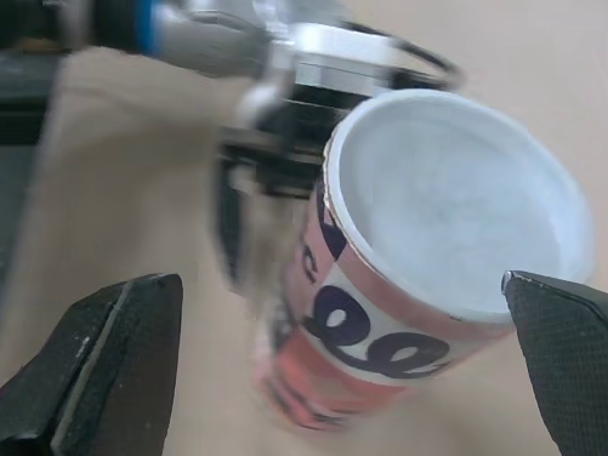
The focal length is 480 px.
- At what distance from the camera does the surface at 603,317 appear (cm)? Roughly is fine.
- I'd say 7 cm.
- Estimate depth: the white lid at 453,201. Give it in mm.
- Close to 138 mm.
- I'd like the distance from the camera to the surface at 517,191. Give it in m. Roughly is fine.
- 0.14 m from the camera.
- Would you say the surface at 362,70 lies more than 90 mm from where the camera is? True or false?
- true
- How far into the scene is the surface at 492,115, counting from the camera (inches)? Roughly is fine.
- 6 in or so.
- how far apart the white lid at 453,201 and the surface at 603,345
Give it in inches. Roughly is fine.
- Close to 3 in.
